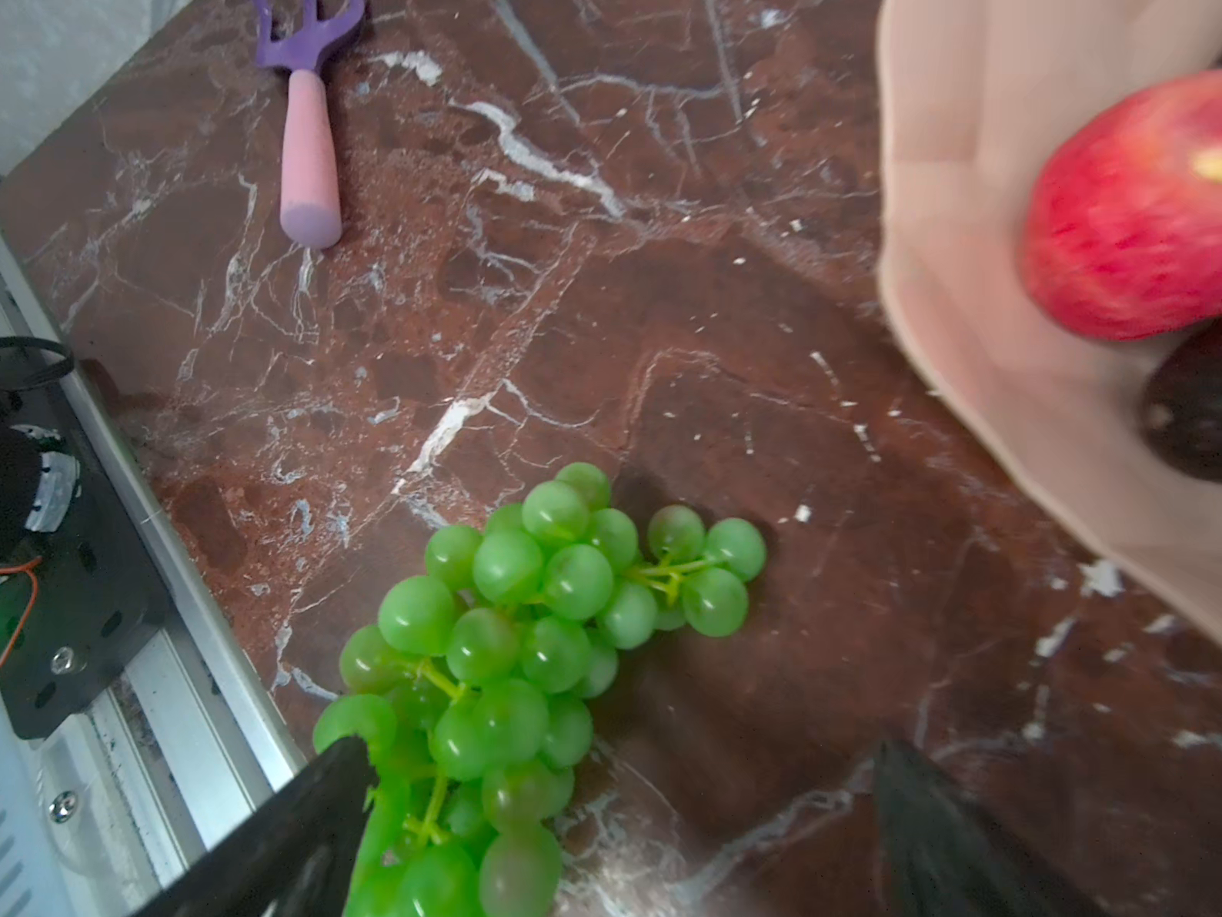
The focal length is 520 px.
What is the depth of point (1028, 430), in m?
0.13
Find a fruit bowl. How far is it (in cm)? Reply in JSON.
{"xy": [994, 71], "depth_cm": 16.3}
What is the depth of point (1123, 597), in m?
0.15
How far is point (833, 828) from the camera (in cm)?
14.8
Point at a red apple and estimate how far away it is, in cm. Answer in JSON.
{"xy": [1183, 200], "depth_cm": 11.7}
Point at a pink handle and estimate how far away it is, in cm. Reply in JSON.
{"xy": [312, 187], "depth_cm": 24.5}
